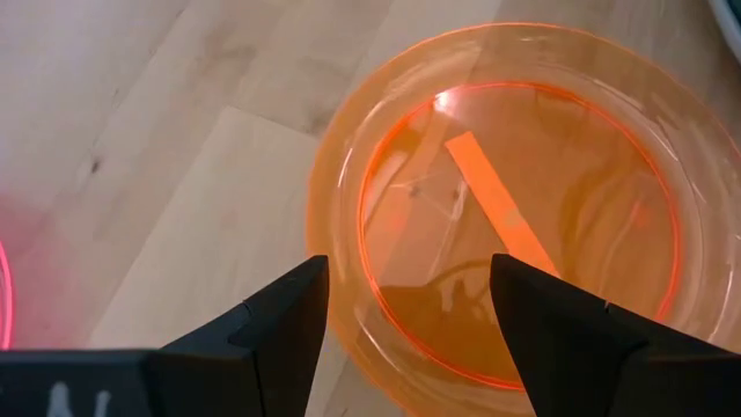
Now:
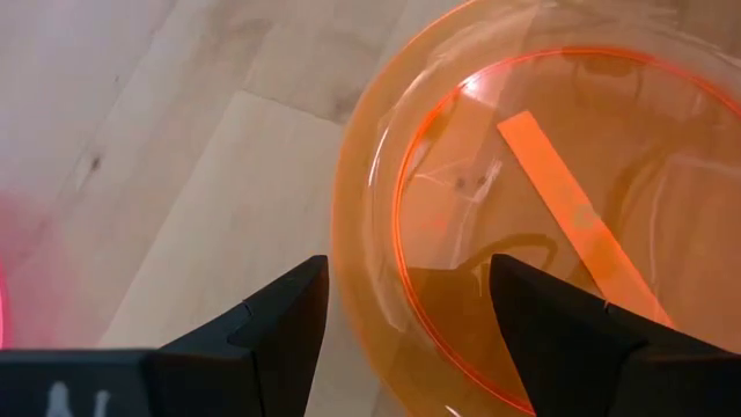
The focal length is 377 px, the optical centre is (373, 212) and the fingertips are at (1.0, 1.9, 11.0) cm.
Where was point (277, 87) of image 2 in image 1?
[261, 104]
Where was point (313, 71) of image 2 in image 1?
[293, 91]
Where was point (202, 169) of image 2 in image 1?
[193, 175]
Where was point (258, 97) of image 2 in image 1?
[245, 113]
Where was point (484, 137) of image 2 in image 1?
[435, 155]
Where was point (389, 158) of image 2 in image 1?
[354, 171]
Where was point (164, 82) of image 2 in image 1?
[161, 96]
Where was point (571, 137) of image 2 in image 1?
[505, 156]
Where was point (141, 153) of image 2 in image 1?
[138, 159]
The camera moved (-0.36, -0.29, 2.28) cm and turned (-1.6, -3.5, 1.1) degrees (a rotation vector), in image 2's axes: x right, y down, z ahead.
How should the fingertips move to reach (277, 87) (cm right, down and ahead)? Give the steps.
Same point in image 1: (261, 104)
Lens distortion: small
Corrected for the turn = (261, 104) rotated by (1.6, 3.5, -1.1) degrees = (283, 96)
Parallax in y = 96 − 87 = 9 px, too small to triangulate
Depth ≈ 13.8 cm
Right of the camera = (x − centre x) × depth ÷ focal length = (277 − 373) × 13.8 ÷ 377 = -3.5 cm
Down from the camera = (y − centre y) × depth ÷ focal length = (87 − 212) × 13.8 ÷ 377 = -4.6 cm
From the fingertips = (right, down, depth) − fingertips = (-3.5, -4.6, 13.8) − (1.0, 1.9, 11.0) = (-4.5, -6.5, 2.8) cm
Between the fingers? no
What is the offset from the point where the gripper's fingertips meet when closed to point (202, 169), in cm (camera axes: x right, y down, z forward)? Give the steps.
Same point in image 1: (193, 175)
Lens distortion: small
Corrected for the turn = (193, 175) rotated by (1.6, 3.5, -1.1) degrees = (219, 169)
Parallax in x = 219 − 202 = 17 px
Pixels from centre = 219 − 373 = -154 px
Depth = (focal length × move right − pixels from centre × move ahead) ÷ parallax = (377 × (-0.36) − (-154) × 2.28) ÷ 17 = (-135.72 − (-351.12)) ÷ 17 = 215.4 ÷ 17 = 12.7 cm
Right of the camera = (x − centre x) × depth ÷ focal length = (202 − 373) × 12.7 ÷ 377 = -5.8 cm
Down from the camera = (y − centre y) × depth ÷ focal length = (169 − 212) × 12.7 ÷ 377 = -1.4 cm
From the fingertips = (right, down, depth) − fingertips = (-5.8, -1.4, 12.7) − (1.0, 1.9, 11.0) = (-6.8, -3.3, 1.7) cm
Between the fingers? no
